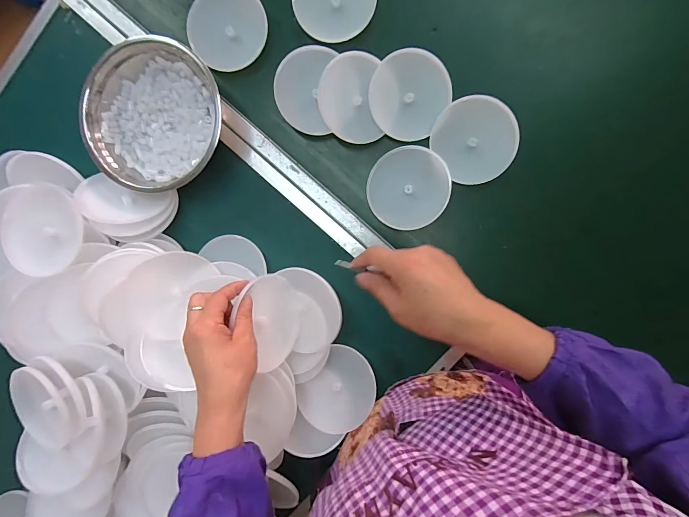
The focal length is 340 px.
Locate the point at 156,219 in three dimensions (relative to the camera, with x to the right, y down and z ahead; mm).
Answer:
(-262, -54, 475)

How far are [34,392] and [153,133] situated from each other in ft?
1.236

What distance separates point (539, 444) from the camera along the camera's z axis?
0.817 feet

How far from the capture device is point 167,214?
485 millimetres

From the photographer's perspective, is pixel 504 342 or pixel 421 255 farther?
pixel 421 255

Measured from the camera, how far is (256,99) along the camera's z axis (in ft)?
1.625

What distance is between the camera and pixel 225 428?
309 millimetres

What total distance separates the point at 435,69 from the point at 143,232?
17.79 inches

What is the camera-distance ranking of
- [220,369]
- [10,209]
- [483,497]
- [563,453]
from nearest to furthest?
[483,497] → [563,453] → [220,369] → [10,209]

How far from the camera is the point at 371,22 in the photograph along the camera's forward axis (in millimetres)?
469

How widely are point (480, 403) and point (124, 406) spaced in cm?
42.3

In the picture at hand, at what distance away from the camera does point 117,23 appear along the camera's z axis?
490 millimetres

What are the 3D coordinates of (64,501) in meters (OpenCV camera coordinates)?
(-0.372, 0.323, 0.454)

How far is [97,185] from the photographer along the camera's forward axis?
1.526 feet

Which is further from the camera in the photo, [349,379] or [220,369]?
[349,379]

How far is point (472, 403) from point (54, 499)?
55.1 cm

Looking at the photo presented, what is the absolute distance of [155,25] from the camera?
1.632 feet

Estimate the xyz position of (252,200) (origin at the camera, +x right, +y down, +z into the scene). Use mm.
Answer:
(-135, -85, 500)

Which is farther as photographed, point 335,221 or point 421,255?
point 335,221

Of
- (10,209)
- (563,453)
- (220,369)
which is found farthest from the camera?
(10,209)

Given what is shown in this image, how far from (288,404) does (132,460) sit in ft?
0.830

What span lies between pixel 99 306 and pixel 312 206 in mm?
293

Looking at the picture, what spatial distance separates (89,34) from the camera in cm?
50.3
